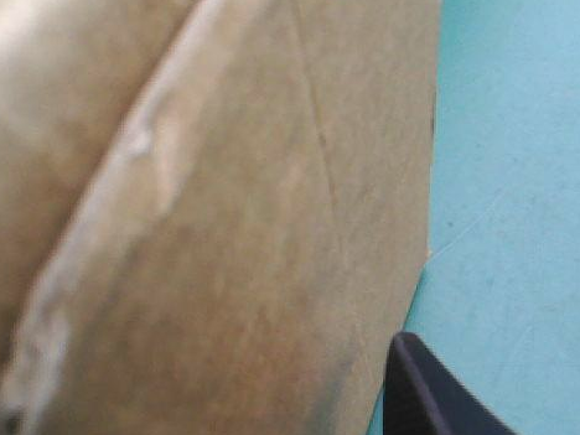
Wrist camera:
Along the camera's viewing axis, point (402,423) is 0.10 meters out.
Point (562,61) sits 0.27 meters from the camera.
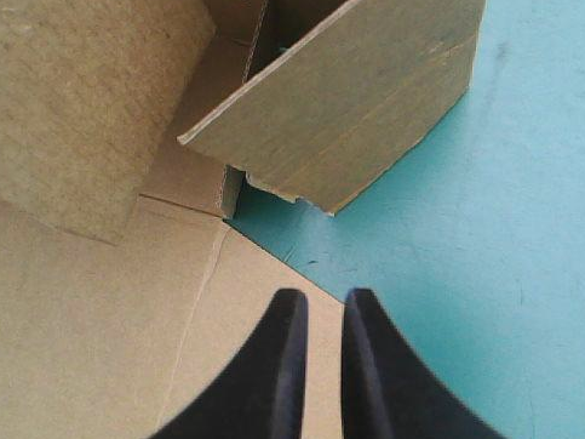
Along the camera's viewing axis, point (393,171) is 0.30 meters out.
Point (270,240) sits 0.31 meters from the camera.
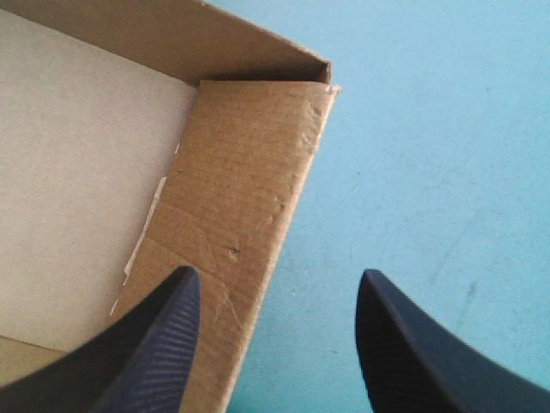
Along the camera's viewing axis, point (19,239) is 0.24 meters out.
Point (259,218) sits 0.18 meters from the camera.
